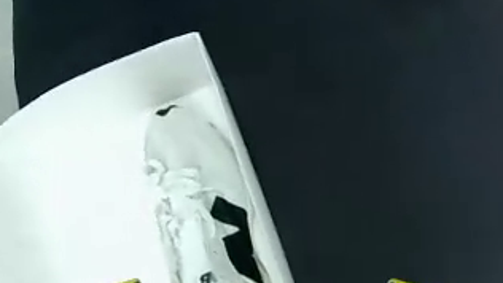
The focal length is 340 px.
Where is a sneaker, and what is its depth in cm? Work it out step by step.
Pixel: (193, 170)
Endpoints: (166, 253), (249, 230)
Size in the image = √((249 − 166)² + (253 − 230)²) = 86 px
Physical size ≈ 8.7 cm
Distance = focal length × physical size ÷ size in the image = 340 × 8.7 ÷ 86 = 34.4 cm
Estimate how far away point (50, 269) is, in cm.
36.6
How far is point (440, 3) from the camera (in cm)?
40.5
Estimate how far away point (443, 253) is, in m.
0.39
